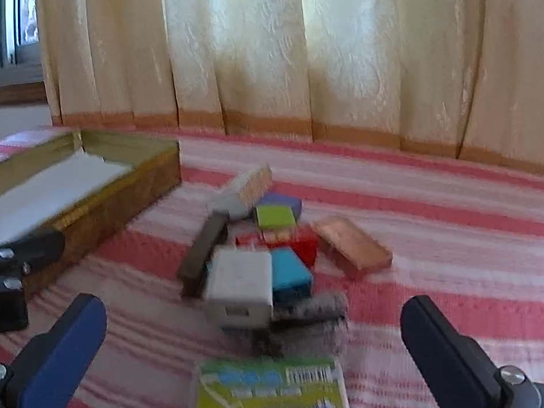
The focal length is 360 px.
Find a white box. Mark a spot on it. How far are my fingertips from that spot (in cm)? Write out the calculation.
Where the fingertips would meet: at (256, 293), depth ≈ 12.9 cm
White box: at (237, 293), depth ≈ 18.3 cm
Ahead = object depth - fingertip depth = 18.3 - 12.9 = 5.4 cm
Right of the fingertips ≈ -0.9 cm
Down from the fingertips ≈ 1.5 cm
Distance = √(ahead² + right² + down²) = √(5.4² + (-0.9)² + 1.5²) = 5.7 cm
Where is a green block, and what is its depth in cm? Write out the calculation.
Location: (272, 217)
Edges: (256, 217), (294, 217)
Span in pixels = 294 - 256 = 38 px
Actual span ≈ 3.2 cm
Distance = focal length × actual span / span in pixels = 360 × 3.2 / 38 = 30.3 cm
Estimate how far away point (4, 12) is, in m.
0.760
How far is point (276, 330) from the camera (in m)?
0.186
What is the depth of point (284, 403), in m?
0.147
